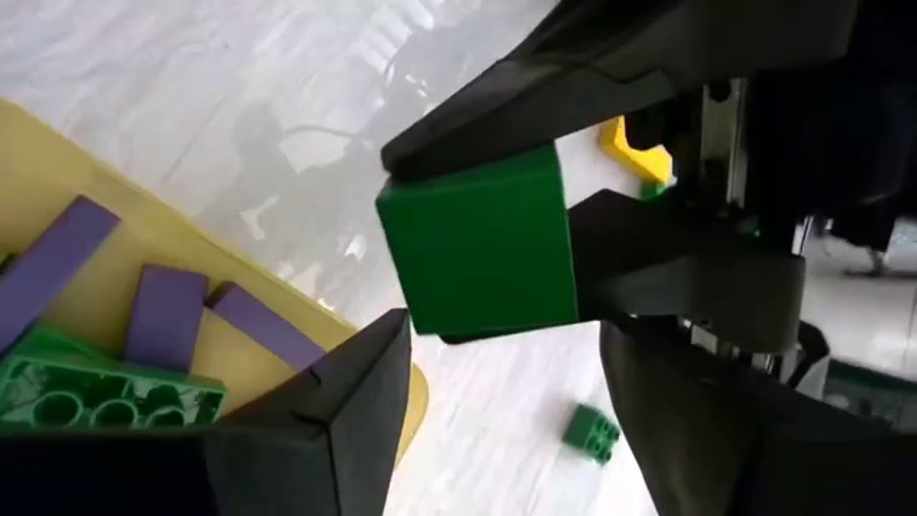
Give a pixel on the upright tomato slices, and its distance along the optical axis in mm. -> upright tomato slices not found
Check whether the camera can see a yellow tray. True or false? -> true
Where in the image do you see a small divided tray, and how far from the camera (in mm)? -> not in this picture
